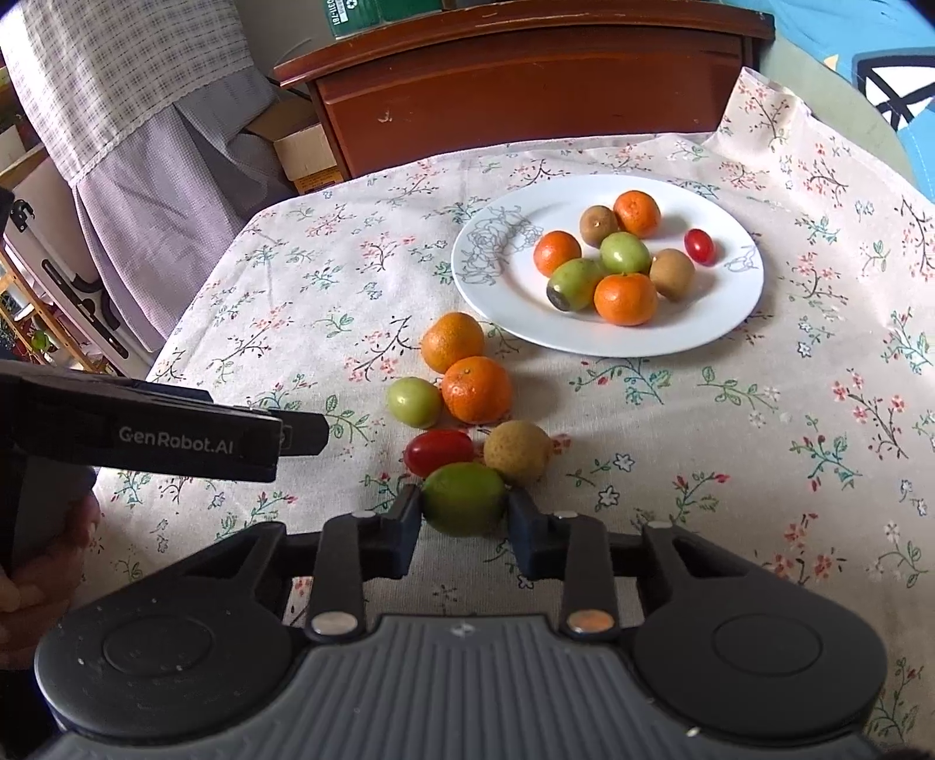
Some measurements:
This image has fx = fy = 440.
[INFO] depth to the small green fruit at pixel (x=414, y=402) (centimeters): 20.5
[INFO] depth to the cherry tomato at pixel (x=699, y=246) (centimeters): 23.4
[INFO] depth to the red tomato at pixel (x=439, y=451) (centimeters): 18.7
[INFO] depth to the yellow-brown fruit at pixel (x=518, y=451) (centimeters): 17.2
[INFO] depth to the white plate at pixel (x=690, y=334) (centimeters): 19.9
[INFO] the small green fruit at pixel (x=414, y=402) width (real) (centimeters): 2.9
